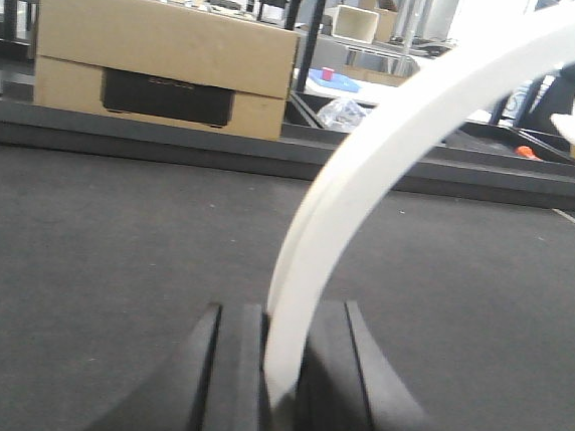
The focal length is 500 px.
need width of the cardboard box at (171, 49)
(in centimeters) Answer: Around 21.0 cm
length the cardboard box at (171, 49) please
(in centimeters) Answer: Around 44.9 cm
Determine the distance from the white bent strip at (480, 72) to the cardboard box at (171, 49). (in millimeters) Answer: Around 879 mm
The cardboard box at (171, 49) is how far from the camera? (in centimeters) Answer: Around 90.2 cm
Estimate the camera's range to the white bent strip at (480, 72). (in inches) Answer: Around 3.4 in
